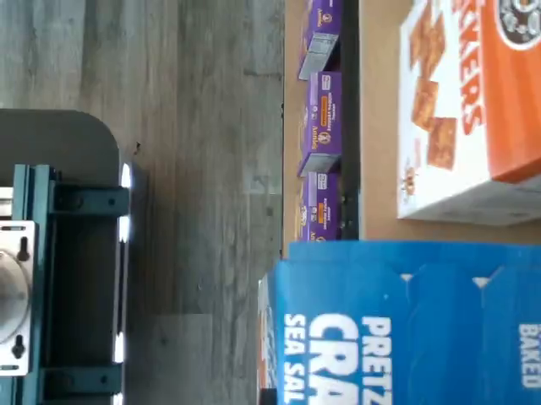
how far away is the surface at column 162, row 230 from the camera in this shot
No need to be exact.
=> 105 centimetres
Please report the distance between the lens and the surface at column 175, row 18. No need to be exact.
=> 113 centimetres
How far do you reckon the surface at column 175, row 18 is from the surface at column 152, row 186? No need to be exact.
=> 38 centimetres
